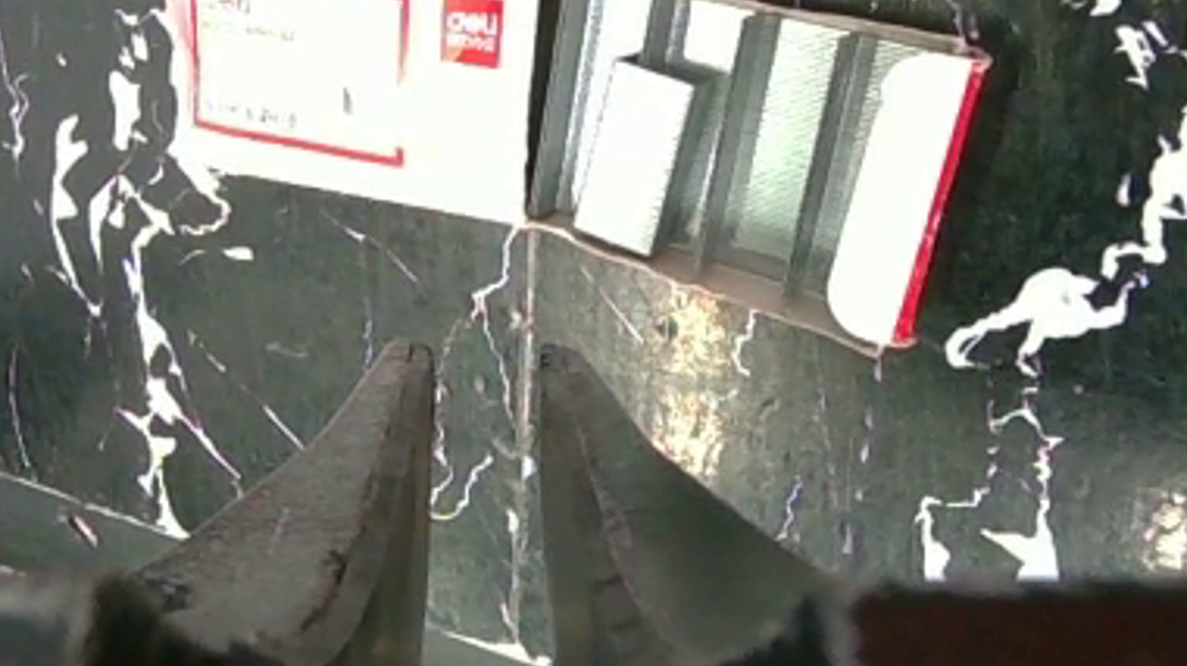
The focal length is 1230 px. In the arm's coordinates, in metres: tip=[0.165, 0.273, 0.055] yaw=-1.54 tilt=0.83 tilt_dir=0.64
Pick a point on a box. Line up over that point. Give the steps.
Box: at (744, 148)
Spot straight below the gripper: (642, 300)
Gap right in the image ≈ 0.016 m
Gap up in the image ≈ 0.025 m
Image right, in the arm's axes = (cos(yaw), sin(yaw)) = (cos(-1.54), sin(-1.54)) = (0.031, -1.000)
Image up, in the arm's axes = (-sin(yaw), cos(yaw)) = (1.000, 0.031)
Move = gap right · image right + gap up · image up = 0.016 · (0.031, -1.000) + 0.025 · (1.000, 0.031) = (0.025, -0.015) m
Target = tip + move = (0.165, 0.273) + (0.025, -0.015) = (0.190, 0.258) m
Length of the move = √(0.025² + (-0.015)²) = 0.029 m
Lined up to begin with (within 0.02 m)? 0.029 ≥ 0.02, so no
